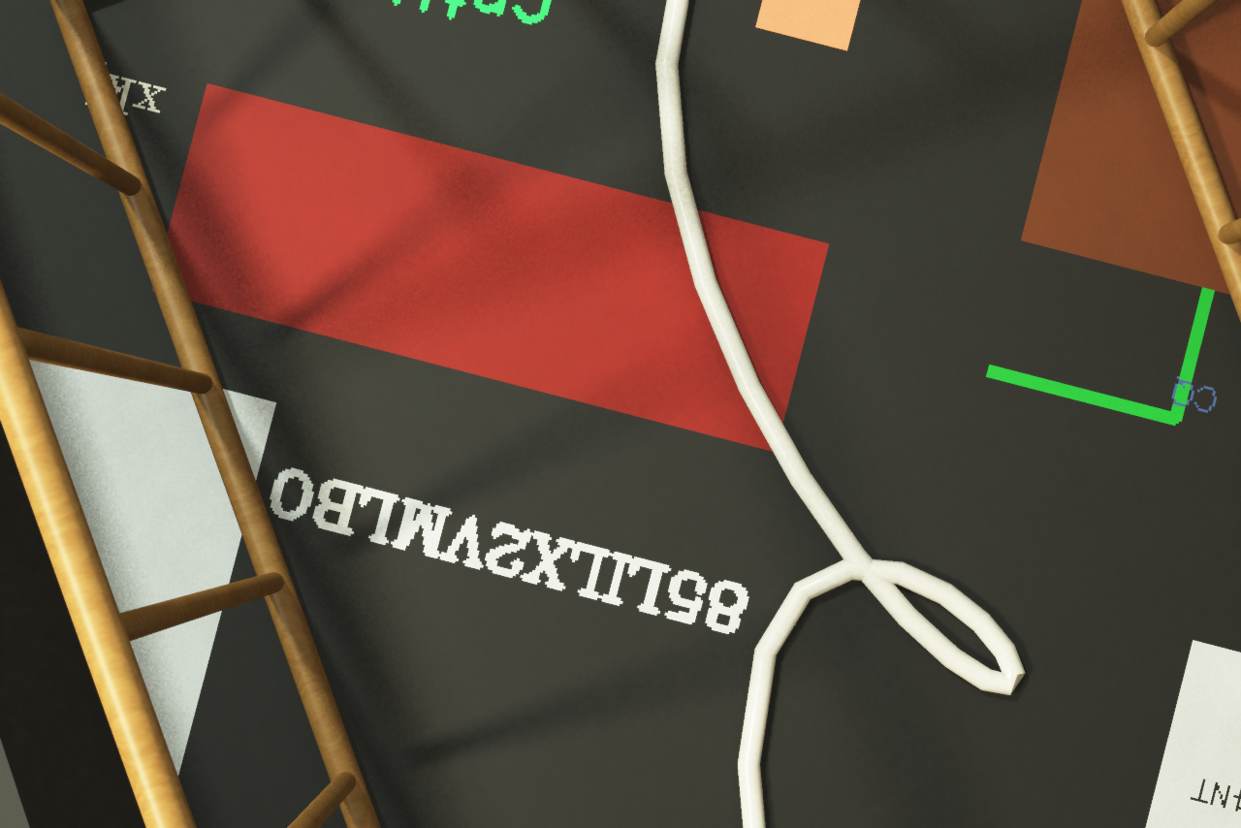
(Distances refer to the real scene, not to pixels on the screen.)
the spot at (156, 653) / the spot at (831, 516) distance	0.162m
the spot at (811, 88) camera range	0.569m
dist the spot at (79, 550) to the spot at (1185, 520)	0.291m
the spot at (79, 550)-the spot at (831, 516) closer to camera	The spot at (79, 550)
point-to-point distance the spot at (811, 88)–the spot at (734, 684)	0.142m
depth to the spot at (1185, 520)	0.566m
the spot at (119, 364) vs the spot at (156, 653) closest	The spot at (119, 364)
